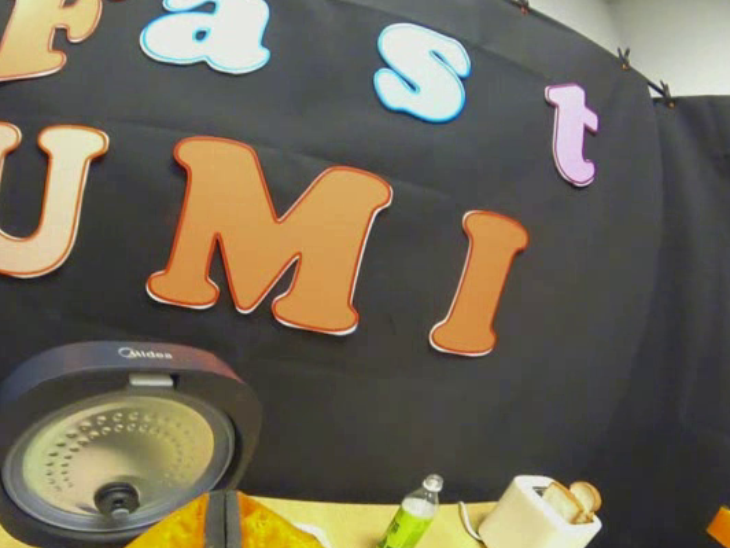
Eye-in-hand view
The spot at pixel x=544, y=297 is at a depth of 31.3 inches.
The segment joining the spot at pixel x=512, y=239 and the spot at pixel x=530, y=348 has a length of 9.1 inches.
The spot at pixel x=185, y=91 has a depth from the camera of 24.2 inches.
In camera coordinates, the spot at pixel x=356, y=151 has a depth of 27.0 inches.
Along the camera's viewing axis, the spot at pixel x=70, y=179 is 22.8 inches out.
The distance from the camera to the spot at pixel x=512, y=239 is 30.0 inches.
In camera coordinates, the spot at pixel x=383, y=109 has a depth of 27.2 inches.
